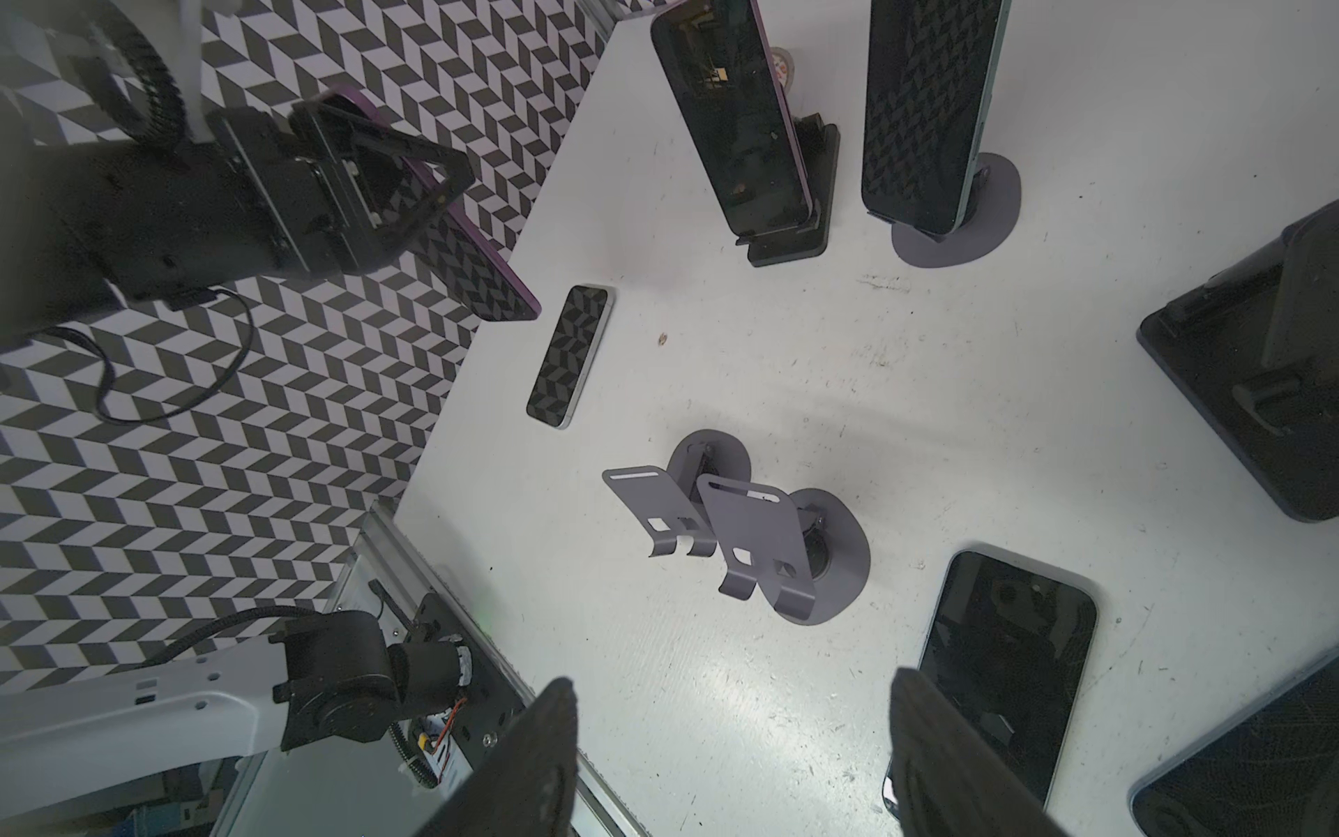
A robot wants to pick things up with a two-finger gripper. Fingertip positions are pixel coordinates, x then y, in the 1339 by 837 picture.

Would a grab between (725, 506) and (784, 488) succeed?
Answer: No

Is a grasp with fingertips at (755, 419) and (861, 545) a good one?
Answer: No

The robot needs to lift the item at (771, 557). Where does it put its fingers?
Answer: [[691, 509], [838, 547]]

